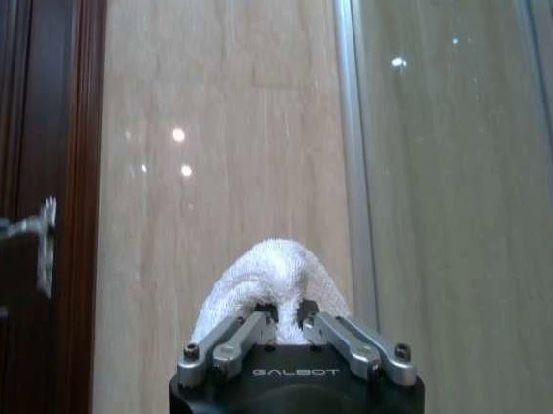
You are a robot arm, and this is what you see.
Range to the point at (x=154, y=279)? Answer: 58.5 centimetres
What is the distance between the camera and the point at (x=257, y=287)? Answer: 19.1 centimetres
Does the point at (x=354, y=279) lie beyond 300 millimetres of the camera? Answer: yes
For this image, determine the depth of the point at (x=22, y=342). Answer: 60.3 centimetres
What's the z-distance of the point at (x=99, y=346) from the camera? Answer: 54.8 centimetres
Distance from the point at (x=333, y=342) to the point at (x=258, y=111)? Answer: 57.4 centimetres
